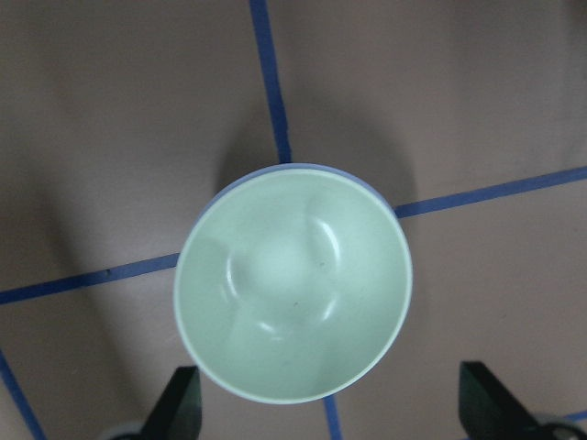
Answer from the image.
[INFO] the green bowl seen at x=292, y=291 lateral displacement from the gripper axis: Left 1.5 centimeters.
